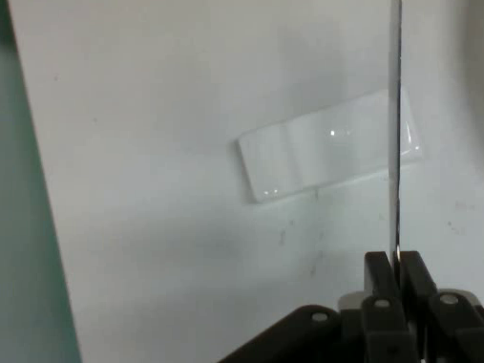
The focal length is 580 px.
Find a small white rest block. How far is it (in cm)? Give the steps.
Pixel: (321, 157)
Edge pixels: (245, 169), (388, 129)
Size in pixels = √((388 − 245)² + (169 − 129)²) = 148 px
Physical size ≈ 6.4 cm
Depth = focal length × physical size ÷ size in pixels = 580 × 6.4 ÷ 148 = 25.1 cm
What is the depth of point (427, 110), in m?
0.25
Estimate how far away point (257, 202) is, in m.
0.26
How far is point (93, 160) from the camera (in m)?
0.27
